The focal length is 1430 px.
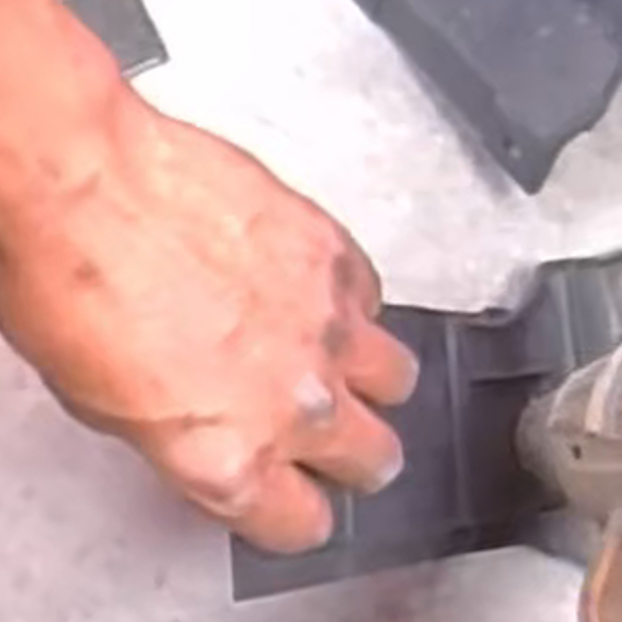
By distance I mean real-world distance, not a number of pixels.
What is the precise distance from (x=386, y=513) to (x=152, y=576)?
0.382ft

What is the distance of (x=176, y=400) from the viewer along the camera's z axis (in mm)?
356

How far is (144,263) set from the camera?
35.4 cm

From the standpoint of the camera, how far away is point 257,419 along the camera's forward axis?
0.360 m

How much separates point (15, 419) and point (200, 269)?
234 mm

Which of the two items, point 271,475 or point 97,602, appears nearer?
point 271,475

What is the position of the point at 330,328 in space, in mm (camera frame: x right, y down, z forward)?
(5, 4, 369)

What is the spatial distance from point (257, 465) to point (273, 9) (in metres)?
0.292

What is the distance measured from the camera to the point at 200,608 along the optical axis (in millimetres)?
547

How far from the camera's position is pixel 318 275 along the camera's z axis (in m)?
0.371

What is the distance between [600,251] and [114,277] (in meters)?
0.279

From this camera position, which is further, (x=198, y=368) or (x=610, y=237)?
(x=610, y=237)

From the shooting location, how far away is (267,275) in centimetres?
36.5

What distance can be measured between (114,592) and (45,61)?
0.269 m

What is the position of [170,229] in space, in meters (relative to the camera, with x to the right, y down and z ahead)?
(-0.035, -0.020, 0.356)

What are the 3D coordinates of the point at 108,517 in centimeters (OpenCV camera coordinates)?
(-7.7, 7.8, 55.6)

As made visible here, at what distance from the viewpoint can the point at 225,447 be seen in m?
0.358

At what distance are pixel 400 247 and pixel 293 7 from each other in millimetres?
116

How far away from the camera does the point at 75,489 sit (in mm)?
559

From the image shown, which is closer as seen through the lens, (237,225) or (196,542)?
(237,225)

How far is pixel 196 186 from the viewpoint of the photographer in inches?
14.25
